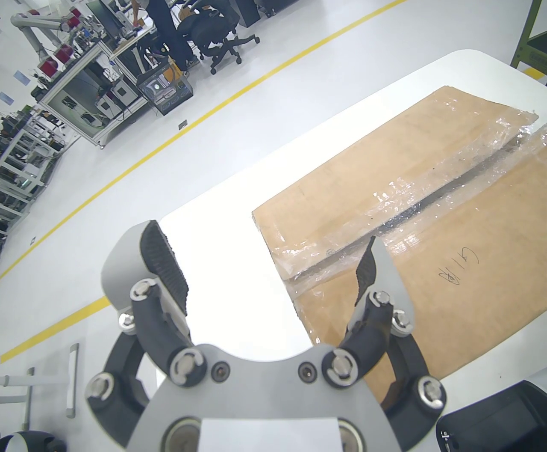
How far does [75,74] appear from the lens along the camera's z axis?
2.194 m

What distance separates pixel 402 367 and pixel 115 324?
177.8cm

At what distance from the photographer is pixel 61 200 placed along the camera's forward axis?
2.661m

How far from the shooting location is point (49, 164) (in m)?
3.460

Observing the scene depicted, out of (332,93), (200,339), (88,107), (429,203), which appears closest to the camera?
(429,203)

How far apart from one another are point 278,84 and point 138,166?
5.393ft

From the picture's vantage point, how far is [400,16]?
158.1cm

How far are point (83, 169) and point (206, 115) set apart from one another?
2157 mm

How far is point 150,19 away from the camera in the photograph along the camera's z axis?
2.183m

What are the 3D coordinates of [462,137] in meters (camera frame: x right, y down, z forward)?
(0.210, -0.097, 0.204)

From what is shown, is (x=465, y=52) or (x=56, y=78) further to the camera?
(x=56, y=78)

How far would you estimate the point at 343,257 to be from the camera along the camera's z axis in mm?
204

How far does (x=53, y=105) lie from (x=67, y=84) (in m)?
0.308

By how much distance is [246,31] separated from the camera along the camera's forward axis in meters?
2.647

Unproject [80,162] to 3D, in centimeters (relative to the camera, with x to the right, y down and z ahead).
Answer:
(-282.0, -98.6, 294.8)

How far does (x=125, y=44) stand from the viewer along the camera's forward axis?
1.985 metres

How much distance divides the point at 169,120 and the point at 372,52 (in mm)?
2110

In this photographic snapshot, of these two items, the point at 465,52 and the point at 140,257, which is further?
the point at 465,52

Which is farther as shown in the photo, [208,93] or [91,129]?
[91,129]

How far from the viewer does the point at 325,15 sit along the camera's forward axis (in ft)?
6.709

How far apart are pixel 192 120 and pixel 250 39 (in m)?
1.277

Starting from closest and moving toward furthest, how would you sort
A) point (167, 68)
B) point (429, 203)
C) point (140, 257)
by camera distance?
point (140, 257), point (429, 203), point (167, 68)

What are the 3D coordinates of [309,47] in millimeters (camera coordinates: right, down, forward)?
(410, -1724, 1870)
